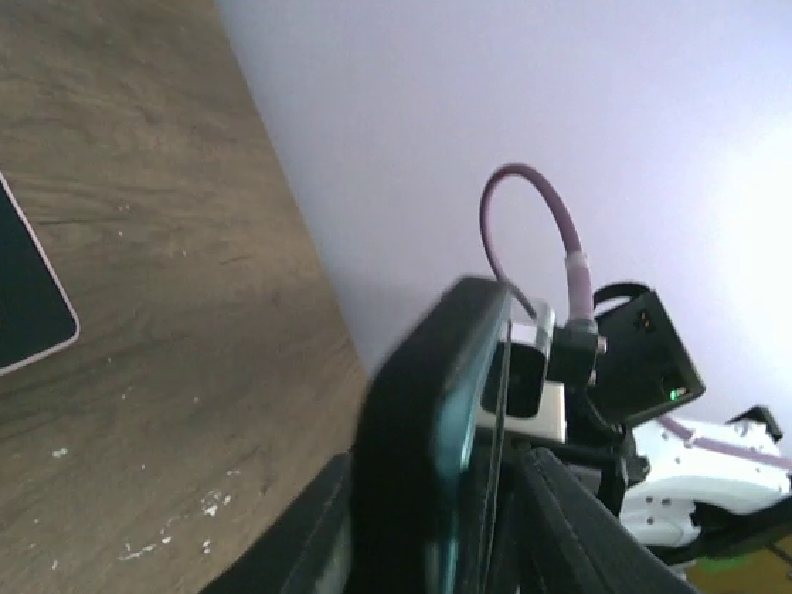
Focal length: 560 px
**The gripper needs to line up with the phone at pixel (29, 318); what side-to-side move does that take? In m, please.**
To line the gripper up with the phone at pixel (29, 318), it needs to move 0.243 meters left.

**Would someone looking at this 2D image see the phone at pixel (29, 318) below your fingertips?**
No.

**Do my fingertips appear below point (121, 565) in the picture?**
No.

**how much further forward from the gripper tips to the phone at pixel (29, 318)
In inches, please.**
Looking down the gripper's axis, the fingertips are behind the phone at pixel (29, 318) by 8.4 inches.

